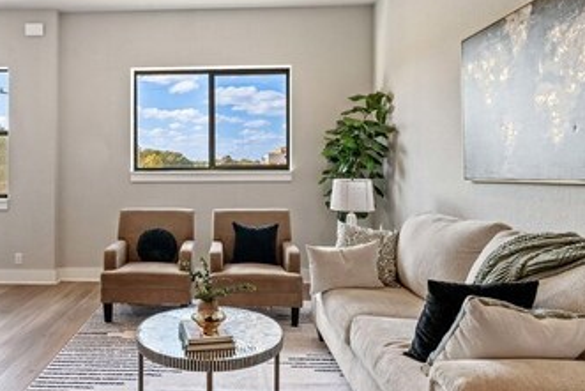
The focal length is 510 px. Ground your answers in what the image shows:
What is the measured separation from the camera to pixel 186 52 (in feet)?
17.5

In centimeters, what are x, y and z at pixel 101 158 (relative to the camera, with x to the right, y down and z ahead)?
(-209, -40, 527)

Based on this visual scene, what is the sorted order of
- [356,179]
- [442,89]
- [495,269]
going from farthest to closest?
1. [356,179]
2. [442,89]
3. [495,269]

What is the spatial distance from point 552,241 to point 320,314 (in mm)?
1645

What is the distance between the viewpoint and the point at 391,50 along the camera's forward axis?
4.94 m

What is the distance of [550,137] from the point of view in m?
2.60

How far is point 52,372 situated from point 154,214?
6.00 feet

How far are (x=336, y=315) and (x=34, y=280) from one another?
11.9 feet

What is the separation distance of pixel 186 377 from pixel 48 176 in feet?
10.3

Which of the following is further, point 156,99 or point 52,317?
point 156,99

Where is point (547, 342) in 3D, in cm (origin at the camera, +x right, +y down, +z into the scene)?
(76, 44, 177)

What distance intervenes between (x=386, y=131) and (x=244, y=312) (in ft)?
8.87

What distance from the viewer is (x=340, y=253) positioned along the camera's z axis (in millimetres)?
3484

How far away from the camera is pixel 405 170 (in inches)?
185

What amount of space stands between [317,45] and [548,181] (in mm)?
3372

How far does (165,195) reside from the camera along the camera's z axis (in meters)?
5.39

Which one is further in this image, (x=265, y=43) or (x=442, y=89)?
(x=265, y=43)

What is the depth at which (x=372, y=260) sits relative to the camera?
3491mm

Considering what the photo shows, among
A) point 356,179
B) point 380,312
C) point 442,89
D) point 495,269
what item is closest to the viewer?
point 495,269

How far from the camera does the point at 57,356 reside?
3177mm

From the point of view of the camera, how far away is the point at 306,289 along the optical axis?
5.17 m

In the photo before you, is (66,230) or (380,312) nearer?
(380,312)

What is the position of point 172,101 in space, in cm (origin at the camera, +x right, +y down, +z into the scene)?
(-134, -104, 543)
